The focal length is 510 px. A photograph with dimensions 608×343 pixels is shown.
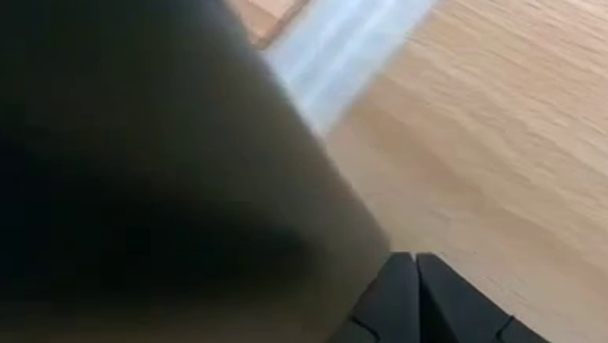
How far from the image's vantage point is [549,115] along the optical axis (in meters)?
0.145

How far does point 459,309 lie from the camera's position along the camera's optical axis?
0.247ft

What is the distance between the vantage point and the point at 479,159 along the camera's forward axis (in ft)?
0.490

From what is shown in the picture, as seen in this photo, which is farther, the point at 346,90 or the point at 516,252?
the point at 346,90

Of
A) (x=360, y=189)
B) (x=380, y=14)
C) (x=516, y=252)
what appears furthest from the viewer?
(x=380, y=14)

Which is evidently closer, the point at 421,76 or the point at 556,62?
the point at 556,62

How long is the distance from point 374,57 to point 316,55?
0.025m

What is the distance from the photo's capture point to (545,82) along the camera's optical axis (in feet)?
0.490

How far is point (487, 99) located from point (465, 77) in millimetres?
12

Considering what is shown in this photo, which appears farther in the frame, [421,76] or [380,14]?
[380,14]

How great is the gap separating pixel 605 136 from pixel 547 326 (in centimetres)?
5.6

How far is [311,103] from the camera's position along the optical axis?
189mm

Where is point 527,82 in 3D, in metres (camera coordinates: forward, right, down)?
(0.152, 0.070, -0.028)

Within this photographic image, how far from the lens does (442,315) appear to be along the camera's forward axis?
0.075 metres

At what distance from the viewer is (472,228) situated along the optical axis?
0.142m

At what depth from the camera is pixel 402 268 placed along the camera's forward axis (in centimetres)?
9.4

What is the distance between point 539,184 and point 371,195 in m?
0.051

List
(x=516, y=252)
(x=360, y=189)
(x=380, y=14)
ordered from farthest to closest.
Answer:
(x=380, y=14), (x=360, y=189), (x=516, y=252)

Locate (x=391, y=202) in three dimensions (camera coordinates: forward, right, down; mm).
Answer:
(157, 28, 10)

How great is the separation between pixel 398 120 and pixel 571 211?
0.062 meters

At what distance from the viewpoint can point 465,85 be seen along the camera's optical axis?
16.2 cm

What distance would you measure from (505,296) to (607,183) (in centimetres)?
4.2

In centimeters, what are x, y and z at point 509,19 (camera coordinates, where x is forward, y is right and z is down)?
(16.4, 6.9, -5.1)
